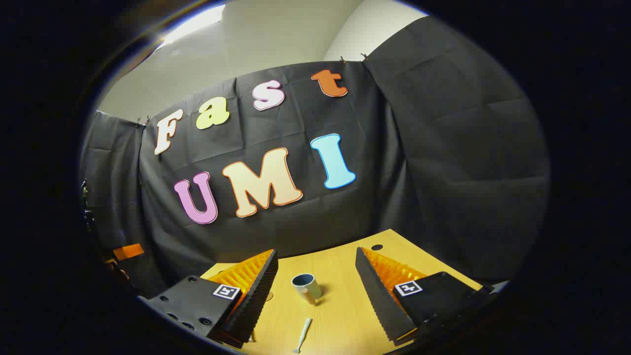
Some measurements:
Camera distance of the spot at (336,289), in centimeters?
44.0 cm
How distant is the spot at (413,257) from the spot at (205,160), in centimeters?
113.1 cm
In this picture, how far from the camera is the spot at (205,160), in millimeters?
727 mm
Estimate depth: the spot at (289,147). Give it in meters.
0.808 m
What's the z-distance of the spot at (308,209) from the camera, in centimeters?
80.4 cm
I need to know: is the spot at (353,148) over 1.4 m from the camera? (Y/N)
N
